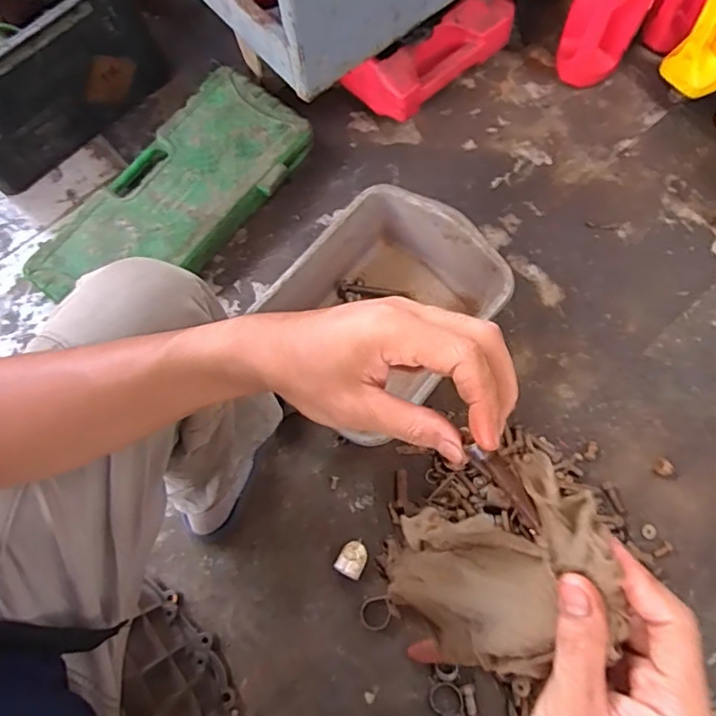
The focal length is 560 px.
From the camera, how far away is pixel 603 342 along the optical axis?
869 millimetres

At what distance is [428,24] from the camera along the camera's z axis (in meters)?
0.89

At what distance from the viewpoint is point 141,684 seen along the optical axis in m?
0.57

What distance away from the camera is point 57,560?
388 mm

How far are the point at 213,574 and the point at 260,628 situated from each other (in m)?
0.10

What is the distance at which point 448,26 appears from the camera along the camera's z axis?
934 millimetres

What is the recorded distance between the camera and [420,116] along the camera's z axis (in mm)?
1003

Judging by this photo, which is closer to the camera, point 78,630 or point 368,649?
point 78,630

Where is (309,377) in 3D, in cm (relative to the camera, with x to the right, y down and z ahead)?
(-2.4, 0.9, 27.5)

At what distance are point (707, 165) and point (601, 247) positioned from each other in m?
0.25

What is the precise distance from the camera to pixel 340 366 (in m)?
0.27

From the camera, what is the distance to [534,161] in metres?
0.97

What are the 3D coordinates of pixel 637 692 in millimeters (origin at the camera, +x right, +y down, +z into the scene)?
(120, 144, 243)

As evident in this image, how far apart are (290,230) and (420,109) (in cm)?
32.0

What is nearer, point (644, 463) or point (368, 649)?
point (368, 649)

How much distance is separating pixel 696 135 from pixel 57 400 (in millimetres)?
1084

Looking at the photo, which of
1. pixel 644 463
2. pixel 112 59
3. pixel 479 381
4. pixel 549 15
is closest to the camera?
pixel 479 381

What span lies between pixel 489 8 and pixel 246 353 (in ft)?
2.99

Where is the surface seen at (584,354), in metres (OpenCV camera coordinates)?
(0.344, -0.006, 0.859)

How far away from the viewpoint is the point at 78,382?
312 millimetres

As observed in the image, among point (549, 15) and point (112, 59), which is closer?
point (112, 59)

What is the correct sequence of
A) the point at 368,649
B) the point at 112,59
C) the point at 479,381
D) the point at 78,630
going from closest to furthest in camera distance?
the point at 479,381 < the point at 78,630 < the point at 368,649 < the point at 112,59

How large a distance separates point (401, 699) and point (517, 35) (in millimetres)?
1113
